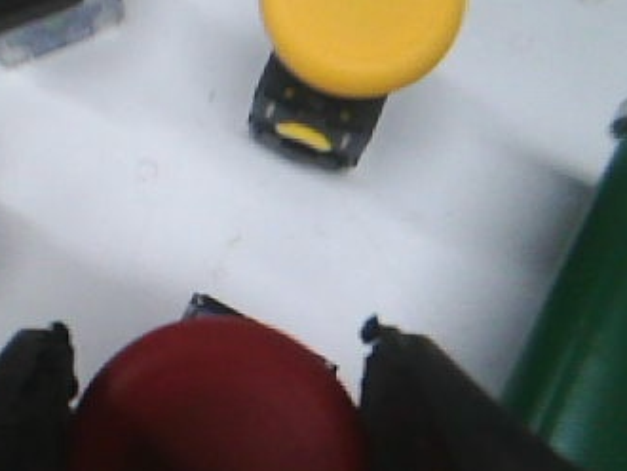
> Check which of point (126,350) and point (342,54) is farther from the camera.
point (342,54)
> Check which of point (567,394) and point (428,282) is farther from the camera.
point (428,282)
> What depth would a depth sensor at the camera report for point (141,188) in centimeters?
24.0
